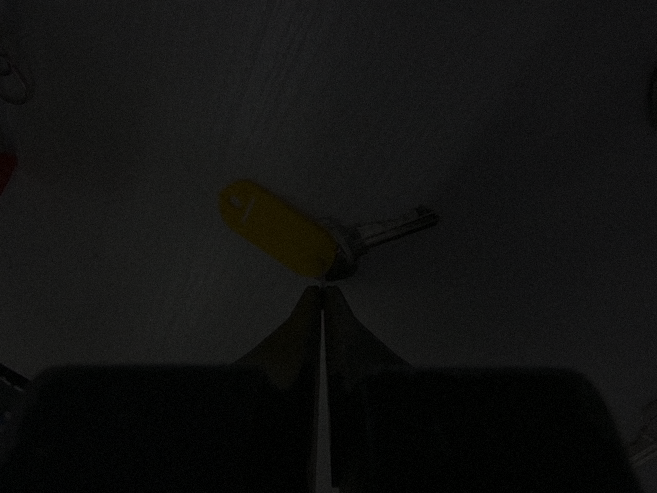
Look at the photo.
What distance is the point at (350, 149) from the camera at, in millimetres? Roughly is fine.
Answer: about 128 mm
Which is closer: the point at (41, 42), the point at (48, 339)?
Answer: the point at (41, 42)
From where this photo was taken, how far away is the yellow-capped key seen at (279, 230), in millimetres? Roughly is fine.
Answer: about 149 mm
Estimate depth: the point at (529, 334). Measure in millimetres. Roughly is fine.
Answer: about 144 mm
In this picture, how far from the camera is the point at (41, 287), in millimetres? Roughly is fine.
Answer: about 214 mm
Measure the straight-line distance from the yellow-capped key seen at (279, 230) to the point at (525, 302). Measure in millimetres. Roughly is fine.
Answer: about 90 mm
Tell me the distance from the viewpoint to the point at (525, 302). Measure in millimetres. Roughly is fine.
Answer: about 138 mm
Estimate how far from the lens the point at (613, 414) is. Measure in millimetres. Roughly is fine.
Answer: about 151 mm
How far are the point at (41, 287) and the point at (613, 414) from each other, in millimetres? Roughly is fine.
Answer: about 274 mm
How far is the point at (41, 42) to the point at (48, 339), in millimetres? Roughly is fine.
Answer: about 176 mm
